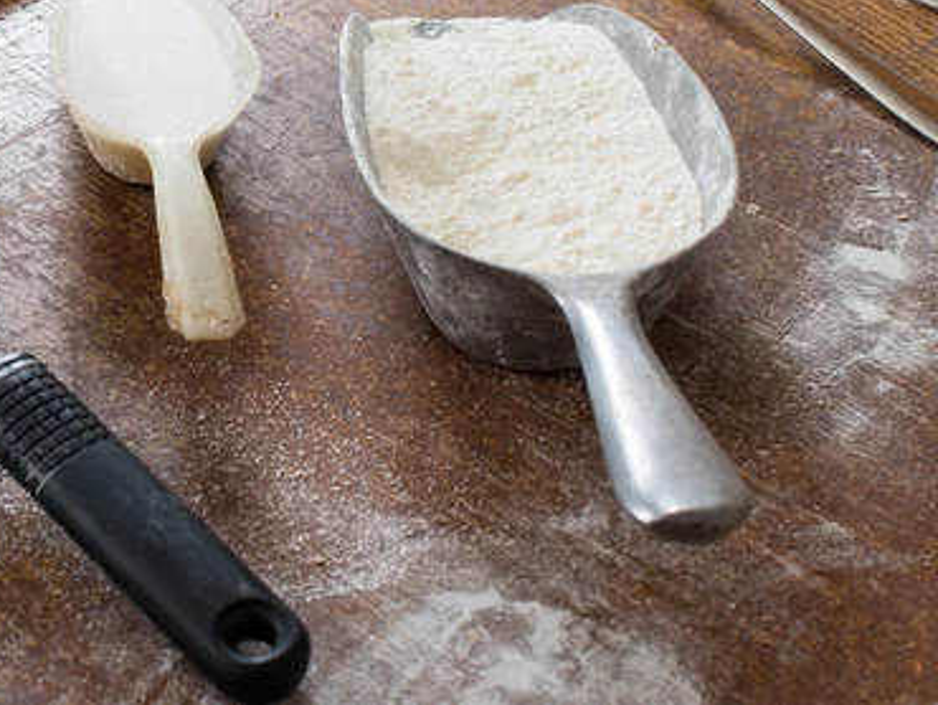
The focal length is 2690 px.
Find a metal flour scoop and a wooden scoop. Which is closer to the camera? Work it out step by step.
Metal flour scoop: pixel (591, 305), depth ≈ 69.5 cm
Wooden scoop: pixel (163, 125), depth ≈ 78.3 cm
Comparison: 69.5 < 78.3
Closer to the camera: metal flour scoop
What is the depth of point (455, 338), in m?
0.751
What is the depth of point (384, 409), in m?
0.737
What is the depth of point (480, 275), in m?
0.718
